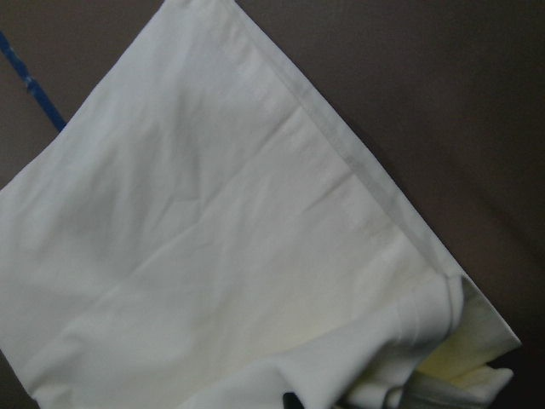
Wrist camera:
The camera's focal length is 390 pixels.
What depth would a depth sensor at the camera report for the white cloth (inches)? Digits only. 11
